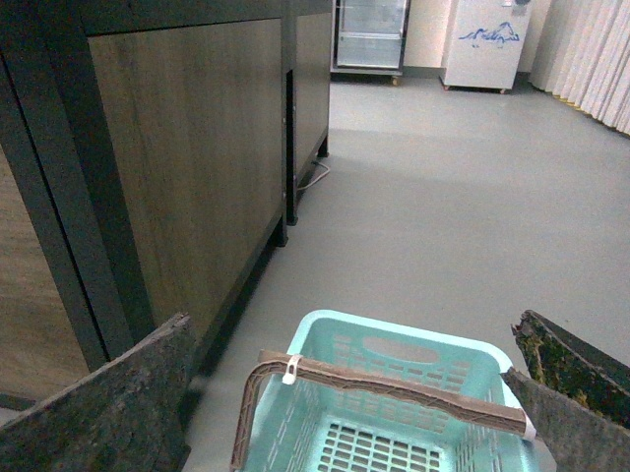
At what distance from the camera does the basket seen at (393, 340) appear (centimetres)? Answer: approx. 55.4 cm
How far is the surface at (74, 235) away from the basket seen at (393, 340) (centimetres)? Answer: approx. 41.2 cm
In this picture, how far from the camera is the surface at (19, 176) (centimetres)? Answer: approx. 31.9 cm
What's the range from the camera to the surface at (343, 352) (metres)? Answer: approx. 0.588 m
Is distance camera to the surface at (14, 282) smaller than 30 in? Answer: yes
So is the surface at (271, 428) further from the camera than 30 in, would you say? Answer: no
